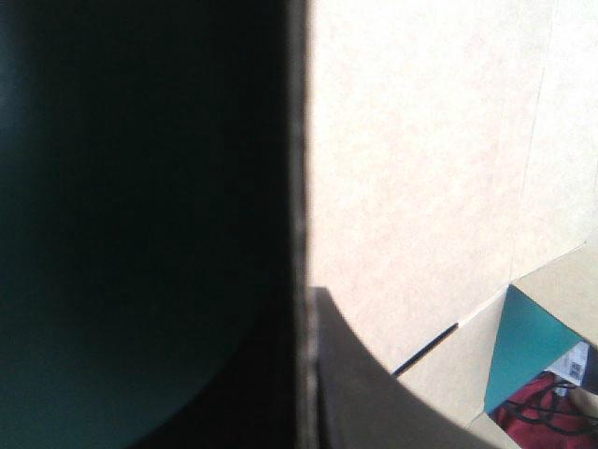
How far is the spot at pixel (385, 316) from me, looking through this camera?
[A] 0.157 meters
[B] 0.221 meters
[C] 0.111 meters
[B]
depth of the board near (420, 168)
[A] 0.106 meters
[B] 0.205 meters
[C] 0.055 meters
[B]
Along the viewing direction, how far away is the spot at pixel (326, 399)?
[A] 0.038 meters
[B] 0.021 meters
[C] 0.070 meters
[C]
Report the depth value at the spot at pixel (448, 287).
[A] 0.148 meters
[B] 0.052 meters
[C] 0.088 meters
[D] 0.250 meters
[D]
